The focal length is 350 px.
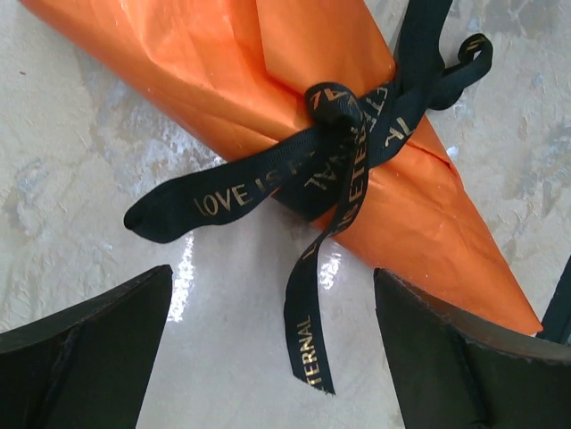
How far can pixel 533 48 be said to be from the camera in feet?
0.69

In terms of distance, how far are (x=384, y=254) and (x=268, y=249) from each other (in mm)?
72

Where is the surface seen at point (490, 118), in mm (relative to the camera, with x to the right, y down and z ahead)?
(125, -62, 216)

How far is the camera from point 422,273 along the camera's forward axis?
0.18 m

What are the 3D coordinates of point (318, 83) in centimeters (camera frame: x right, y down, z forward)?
(1.1, -5.3, 13.7)

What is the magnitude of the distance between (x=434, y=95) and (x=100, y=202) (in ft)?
0.65

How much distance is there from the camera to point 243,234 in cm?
21.5

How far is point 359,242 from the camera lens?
0.585 feet

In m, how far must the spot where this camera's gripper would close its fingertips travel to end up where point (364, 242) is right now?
0.06

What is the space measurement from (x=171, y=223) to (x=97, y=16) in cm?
8.8

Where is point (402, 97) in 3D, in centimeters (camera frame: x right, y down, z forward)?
(5.1, -5.5, 15.9)

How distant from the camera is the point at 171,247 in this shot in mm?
213

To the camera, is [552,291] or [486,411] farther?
[552,291]

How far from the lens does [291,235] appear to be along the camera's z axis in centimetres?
21.7

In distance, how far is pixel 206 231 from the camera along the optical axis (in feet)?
0.70

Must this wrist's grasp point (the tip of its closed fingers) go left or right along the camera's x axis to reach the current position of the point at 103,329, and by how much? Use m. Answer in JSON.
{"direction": "left", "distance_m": 0.042}

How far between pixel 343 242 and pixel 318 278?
4.7 cm

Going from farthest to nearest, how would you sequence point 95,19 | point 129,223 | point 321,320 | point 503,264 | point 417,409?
point 321,320, point 503,264, point 129,223, point 95,19, point 417,409

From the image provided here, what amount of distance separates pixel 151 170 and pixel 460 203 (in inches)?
6.83

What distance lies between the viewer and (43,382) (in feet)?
0.23

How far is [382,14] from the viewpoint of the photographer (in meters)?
0.20

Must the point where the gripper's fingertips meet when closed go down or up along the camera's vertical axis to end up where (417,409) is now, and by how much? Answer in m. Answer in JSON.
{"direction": "down", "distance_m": 0.031}

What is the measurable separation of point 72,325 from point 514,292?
21.0cm

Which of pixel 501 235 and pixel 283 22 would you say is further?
pixel 501 235

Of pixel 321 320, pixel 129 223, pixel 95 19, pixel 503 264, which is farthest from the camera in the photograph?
pixel 321 320

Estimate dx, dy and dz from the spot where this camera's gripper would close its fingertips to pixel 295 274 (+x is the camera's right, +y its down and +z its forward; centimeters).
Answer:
(1.1, 1.2, 7.0)
